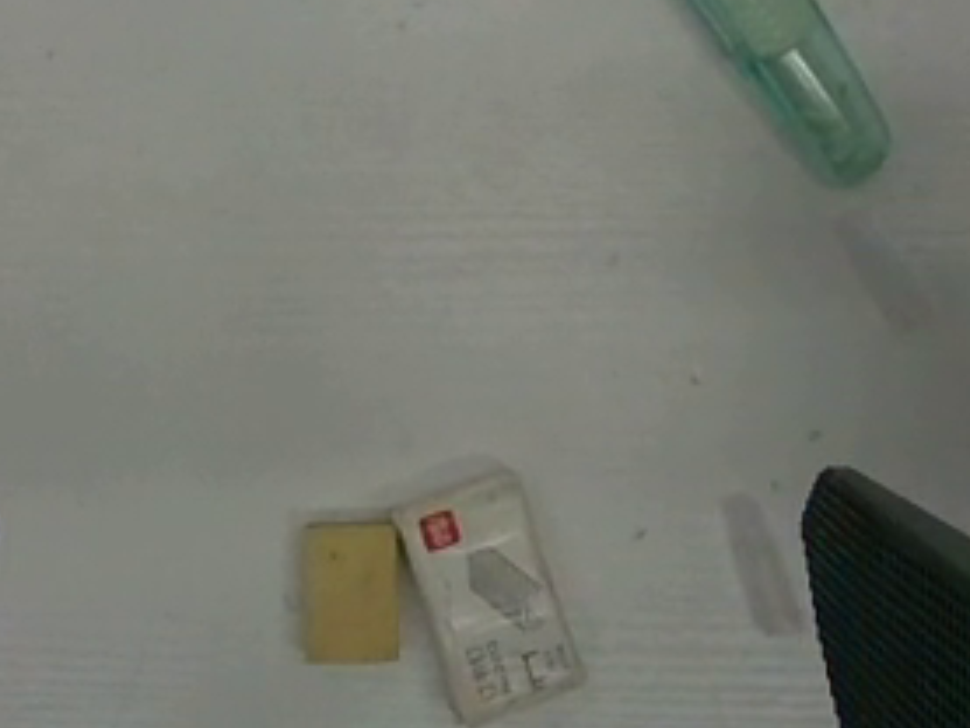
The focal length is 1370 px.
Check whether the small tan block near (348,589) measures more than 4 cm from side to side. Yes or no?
No
